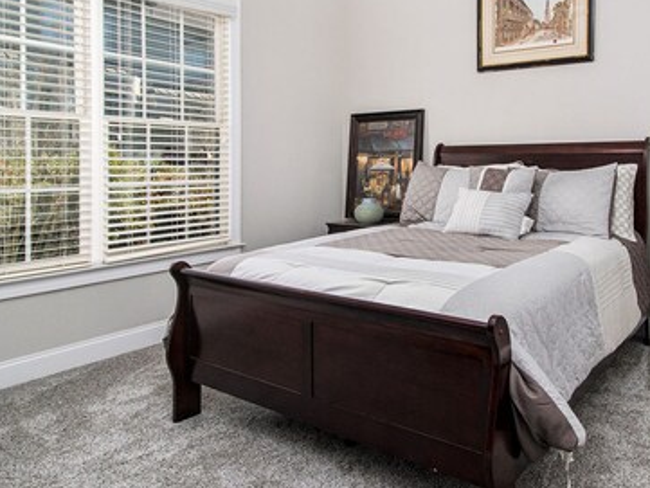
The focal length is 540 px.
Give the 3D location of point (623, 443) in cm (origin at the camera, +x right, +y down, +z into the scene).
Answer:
(115, 77, 200)

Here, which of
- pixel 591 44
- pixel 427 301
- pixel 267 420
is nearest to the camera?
pixel 427 301

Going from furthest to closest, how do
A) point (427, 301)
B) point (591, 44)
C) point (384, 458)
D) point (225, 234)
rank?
point (225, 234), point (591, 44), point (384, 458), point (427, 301)

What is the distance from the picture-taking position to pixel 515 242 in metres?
2.67

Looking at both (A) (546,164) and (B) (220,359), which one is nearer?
(B) (220,359)

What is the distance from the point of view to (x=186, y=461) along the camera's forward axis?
218 centimetres

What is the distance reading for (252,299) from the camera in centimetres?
218

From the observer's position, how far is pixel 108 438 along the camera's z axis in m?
2.41

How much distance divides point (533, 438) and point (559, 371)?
0.95 ft

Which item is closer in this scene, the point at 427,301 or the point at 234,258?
the point at 427,301

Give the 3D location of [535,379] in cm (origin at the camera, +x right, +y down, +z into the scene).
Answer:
(59, 37, 147)

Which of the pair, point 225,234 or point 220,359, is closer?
point 220,359

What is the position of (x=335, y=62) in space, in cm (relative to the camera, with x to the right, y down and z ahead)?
(10, -154, 451)

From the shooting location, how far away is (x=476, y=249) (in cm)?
250

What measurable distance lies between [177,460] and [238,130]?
89.4 inches

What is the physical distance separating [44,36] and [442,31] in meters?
2.54

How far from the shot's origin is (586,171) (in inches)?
113

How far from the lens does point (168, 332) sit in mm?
2498

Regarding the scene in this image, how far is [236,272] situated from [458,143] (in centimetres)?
221

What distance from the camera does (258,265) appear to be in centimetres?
233

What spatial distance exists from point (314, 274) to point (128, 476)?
933 millimetres

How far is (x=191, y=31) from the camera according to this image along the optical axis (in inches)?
142

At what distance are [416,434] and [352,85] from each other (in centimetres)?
347
